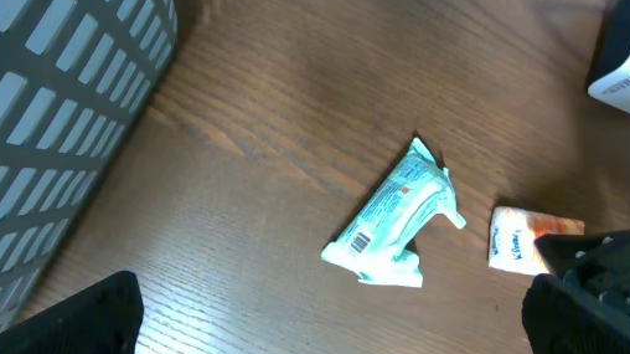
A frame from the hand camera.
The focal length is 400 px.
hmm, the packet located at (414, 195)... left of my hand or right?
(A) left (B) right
B
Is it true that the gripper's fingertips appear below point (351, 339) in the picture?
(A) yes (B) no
B
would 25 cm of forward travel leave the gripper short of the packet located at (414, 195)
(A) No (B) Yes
A
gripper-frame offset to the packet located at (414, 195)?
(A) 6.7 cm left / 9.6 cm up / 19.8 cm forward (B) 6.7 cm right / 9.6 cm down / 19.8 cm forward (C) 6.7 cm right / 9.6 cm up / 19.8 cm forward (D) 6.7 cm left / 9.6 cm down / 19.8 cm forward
B
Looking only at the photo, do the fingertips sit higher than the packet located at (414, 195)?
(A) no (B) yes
A
